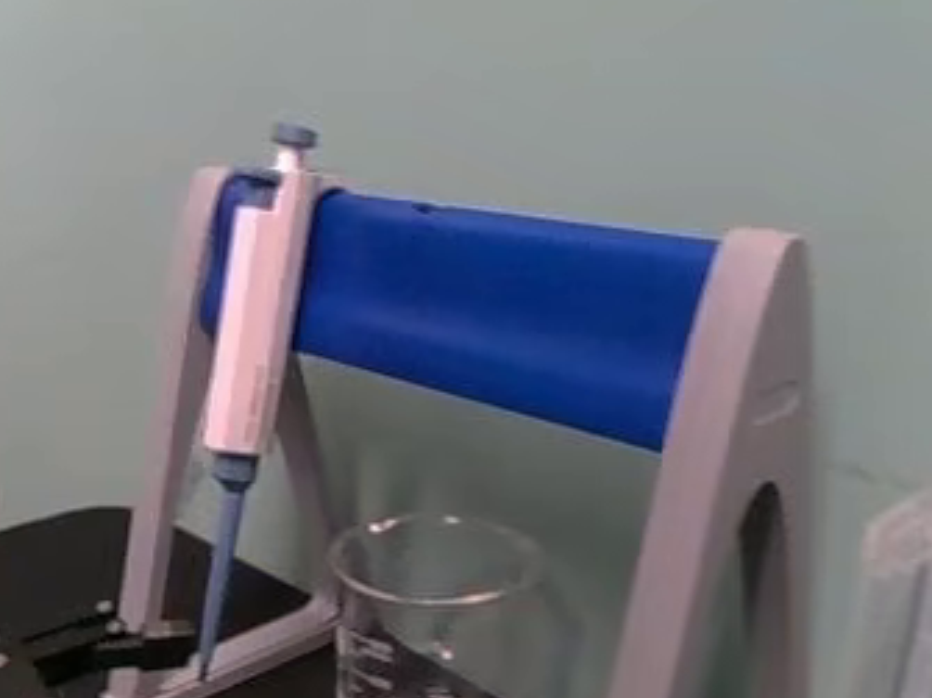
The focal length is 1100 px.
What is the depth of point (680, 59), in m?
0.419
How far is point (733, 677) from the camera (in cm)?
47.9
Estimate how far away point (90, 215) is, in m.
0.770
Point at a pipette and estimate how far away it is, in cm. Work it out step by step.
Position in the image: (262, 287)
Opposite edges: (205, 674), (285, 127)
Size in pixels = √((285 - 205)² + (674 - 127)²) = 553 px
True size ≈ 23.6 cm
Distance = focal length · true size / size in pixels = 1100 · 23.6 / 553 = 46.9 cm
